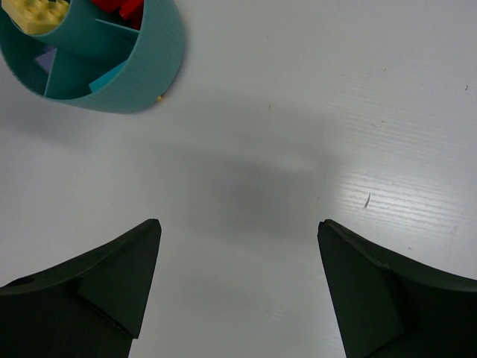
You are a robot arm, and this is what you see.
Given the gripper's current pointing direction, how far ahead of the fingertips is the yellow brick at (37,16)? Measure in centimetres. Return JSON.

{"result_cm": 15.6}

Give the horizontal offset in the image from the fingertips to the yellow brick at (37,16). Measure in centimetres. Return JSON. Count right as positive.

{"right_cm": -15.0}

